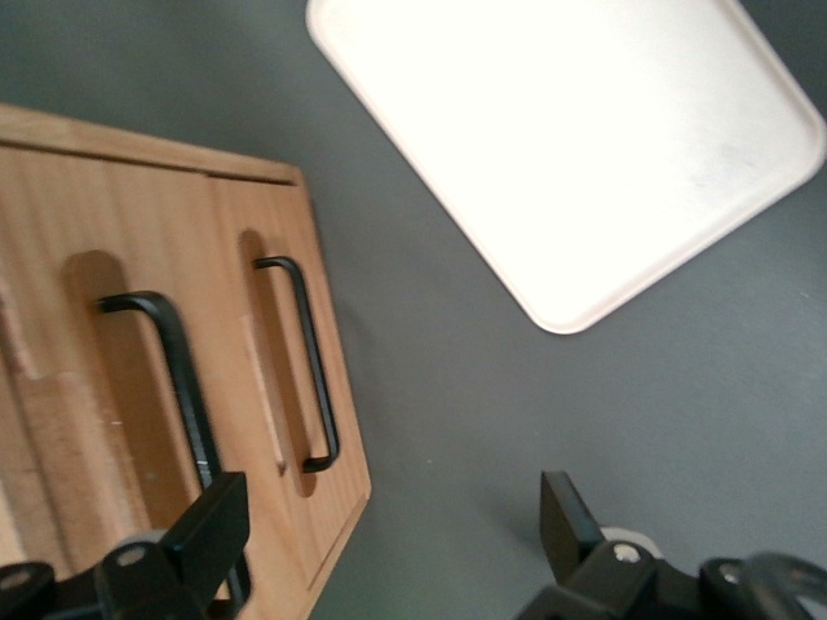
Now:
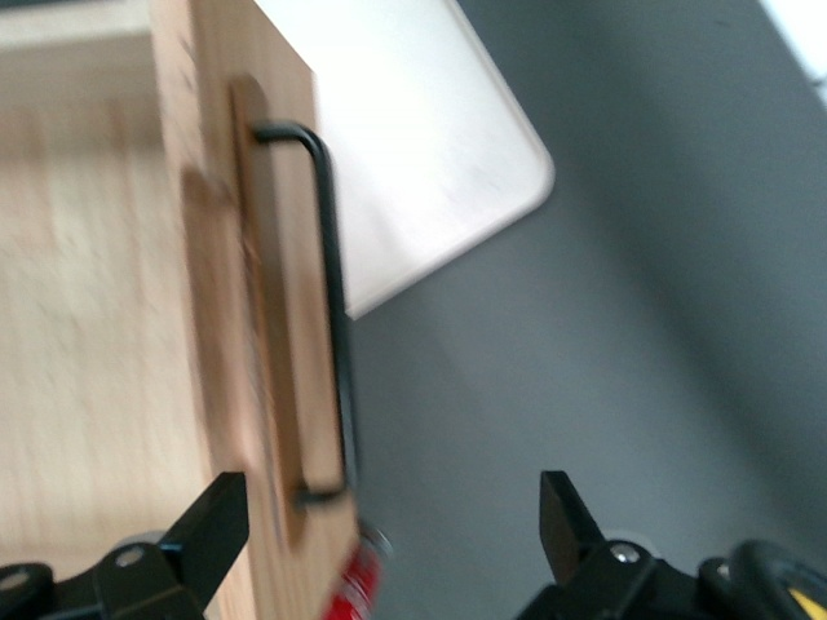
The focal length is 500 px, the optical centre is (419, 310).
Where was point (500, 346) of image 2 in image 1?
[760, 339]
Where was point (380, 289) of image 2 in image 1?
[619, 291]
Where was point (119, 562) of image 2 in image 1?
on the gripper
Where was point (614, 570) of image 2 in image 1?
on the gripper
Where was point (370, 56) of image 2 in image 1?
[595, 33]
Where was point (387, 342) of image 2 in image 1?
[627, 346]
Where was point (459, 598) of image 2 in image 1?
hidden
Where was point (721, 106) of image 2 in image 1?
out of view
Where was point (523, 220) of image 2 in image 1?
[787, 198]
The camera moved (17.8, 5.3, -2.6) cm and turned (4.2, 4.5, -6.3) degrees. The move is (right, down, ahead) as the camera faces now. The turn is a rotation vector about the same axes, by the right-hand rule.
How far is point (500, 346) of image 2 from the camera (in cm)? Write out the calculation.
Match in image 1: (760, 339)
Lens distortion: small
With the camera's turn undone = (760, 339) rotated by (-4.2, -4.5, 6.3) degrees = (701, 407)
Shift in x = 701 − 500 = 201 px
Pixels from centre = 701 − 419 = 282 px
Depth = (focal length × move right − pixels from centre × move ahead) / shift = (500 × 17.8 − 282 × (-2.6)) / 201 = (8900 − (-733.2)) / 201 = 9633.2 / 201 = 47.9 cm
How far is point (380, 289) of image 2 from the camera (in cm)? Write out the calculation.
Match in image 1: (619, 291)
Lens distortion: small
With the camera's turn undone = (619, 291) rotated by (-4.2, -4.5, 6.3) degrees = (574, 347)
Shift in x = 574 − 380 = 194 px
Pixels from centre = 574 − 419 = 155 px
Depth = (focal length × move right − pixels from centre × move ahead) / shift = (500 × 17.8 − 155 × (-2.6)) / 194 = (8900 − (-403)) / 194 = 9303 / 194 = 48.0 cm
